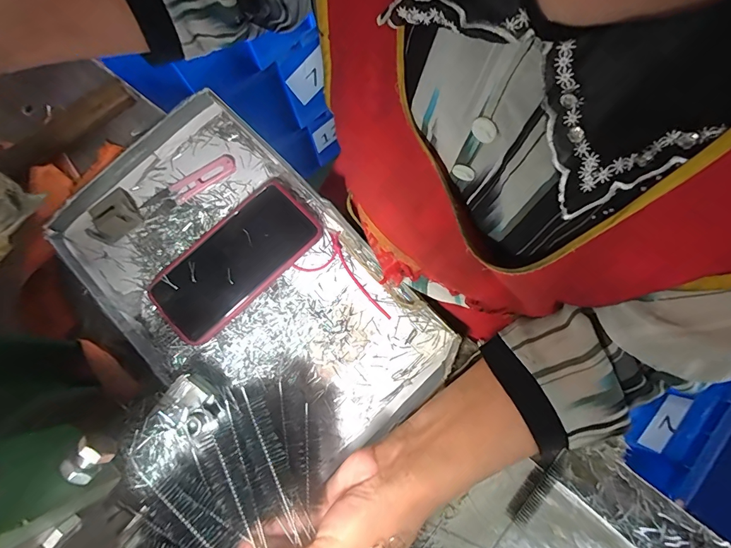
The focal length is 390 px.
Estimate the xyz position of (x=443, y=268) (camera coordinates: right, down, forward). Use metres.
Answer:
(0.059, -0.005, 0.293)

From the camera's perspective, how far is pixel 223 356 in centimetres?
35.1

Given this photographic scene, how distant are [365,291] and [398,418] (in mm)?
117

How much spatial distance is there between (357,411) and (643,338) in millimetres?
224

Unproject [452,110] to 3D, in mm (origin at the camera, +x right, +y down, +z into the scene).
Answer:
(42, -79, 187)

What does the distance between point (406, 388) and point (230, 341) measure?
16.6 cm

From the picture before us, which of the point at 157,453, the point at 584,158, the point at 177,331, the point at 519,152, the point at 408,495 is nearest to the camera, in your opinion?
the point at 584,158

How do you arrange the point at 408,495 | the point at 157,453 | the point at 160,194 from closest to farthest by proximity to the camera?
the point at 408,495, the point at 157,453, the point at 160,194

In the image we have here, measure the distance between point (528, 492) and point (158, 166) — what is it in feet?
1.523

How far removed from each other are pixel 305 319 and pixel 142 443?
0.156 meters

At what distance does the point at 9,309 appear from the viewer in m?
0.357

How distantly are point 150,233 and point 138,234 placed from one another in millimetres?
13

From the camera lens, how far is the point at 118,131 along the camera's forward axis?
0.420m

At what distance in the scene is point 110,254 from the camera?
388 mm

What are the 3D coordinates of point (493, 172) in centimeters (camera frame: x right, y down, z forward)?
(6.7, -5.3, 20.3)

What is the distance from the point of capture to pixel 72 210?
374mm

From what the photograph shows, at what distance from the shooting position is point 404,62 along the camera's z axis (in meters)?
0.184

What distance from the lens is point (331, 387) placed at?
0.351 metres

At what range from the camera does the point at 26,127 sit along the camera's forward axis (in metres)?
0.422

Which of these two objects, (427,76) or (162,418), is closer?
(427,76)

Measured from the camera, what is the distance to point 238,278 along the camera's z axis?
14.10 inches

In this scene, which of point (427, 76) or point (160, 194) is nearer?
point (427, 76)

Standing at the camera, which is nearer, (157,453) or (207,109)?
(157,453)
